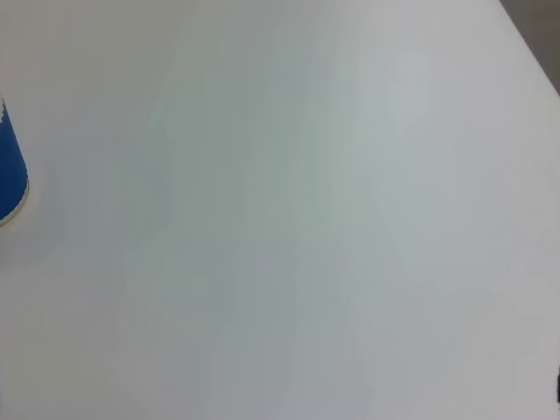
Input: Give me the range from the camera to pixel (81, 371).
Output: It's 36.0 cm away.
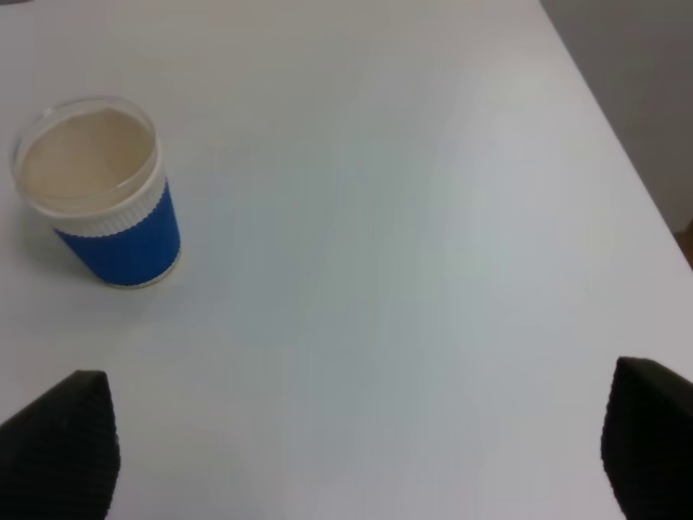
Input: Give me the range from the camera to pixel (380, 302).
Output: It's 40.8 cm away.
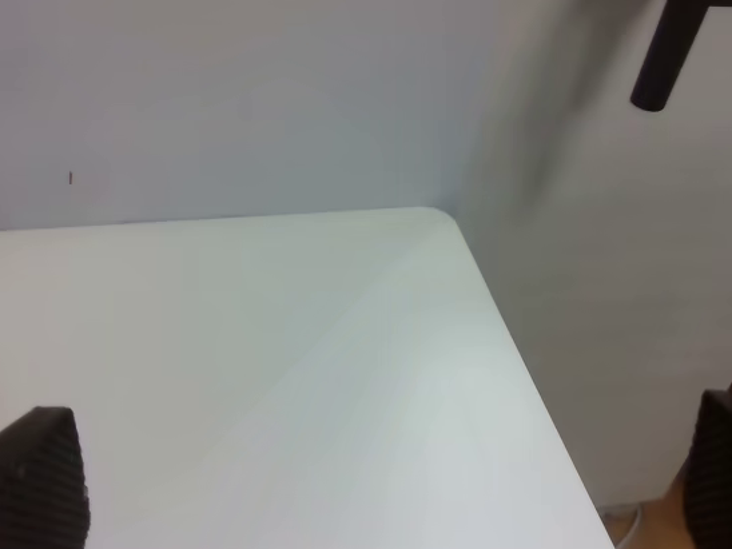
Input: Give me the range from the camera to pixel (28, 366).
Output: It's 55.4 cm away.
